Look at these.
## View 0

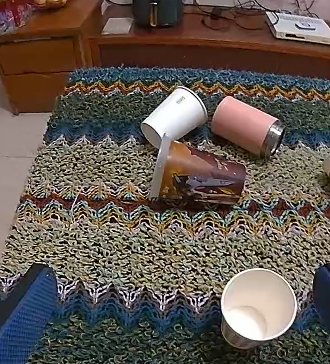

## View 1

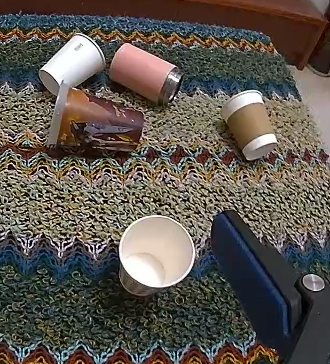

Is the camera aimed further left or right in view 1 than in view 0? Right
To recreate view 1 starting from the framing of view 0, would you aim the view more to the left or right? Right
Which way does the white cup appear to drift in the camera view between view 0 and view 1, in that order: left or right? Left
